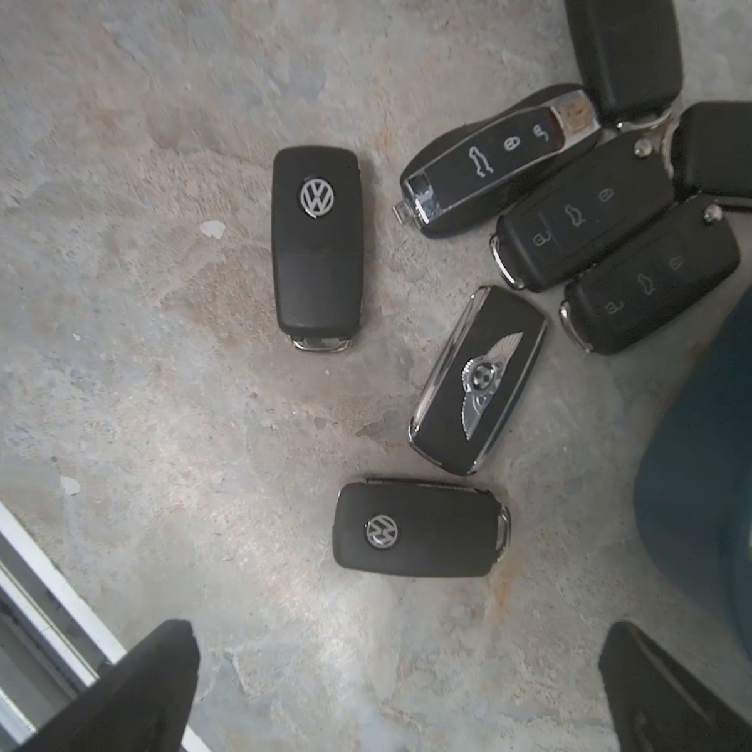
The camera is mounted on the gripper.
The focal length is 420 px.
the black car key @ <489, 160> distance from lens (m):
0.158
